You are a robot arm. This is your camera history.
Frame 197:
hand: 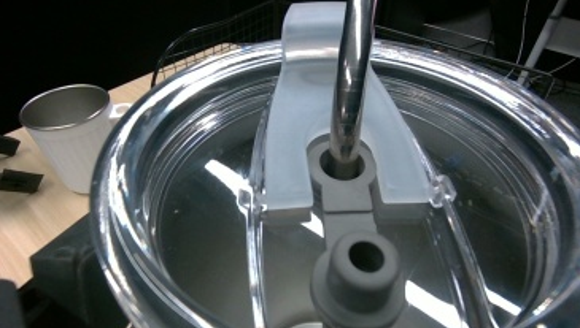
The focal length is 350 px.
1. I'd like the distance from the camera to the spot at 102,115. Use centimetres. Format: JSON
{"value_cm": 36.4}
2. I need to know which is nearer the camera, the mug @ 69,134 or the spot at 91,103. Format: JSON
{"value": "mug @ 69,134"}
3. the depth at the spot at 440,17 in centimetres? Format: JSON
{"value_cm": 216.6}
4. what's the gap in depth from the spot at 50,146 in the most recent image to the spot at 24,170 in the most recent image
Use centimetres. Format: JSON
{"value_cm": 8.9}
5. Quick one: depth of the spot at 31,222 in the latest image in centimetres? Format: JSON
{"value_cm": 37.9}
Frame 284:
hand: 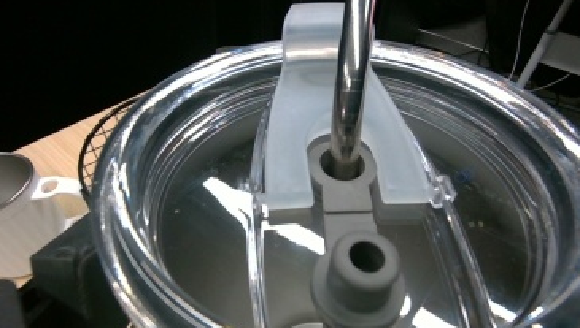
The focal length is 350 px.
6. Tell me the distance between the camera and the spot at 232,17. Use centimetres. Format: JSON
{"value_cm": 150.8}
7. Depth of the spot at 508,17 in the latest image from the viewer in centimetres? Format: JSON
{"value_cm": 169.0}
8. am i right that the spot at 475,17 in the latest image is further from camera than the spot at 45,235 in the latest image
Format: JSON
{"value": true}
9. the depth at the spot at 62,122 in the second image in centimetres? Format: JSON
{"value_cm": 111.5}
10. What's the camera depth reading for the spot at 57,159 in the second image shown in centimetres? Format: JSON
{"value_cm": 48.5}
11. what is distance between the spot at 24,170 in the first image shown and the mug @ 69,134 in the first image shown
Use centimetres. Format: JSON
{"value_cm": 15.7}
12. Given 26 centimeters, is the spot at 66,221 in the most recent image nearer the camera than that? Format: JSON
{"value": false}
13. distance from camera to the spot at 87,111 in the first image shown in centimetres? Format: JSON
{"value_cm": 40.8}
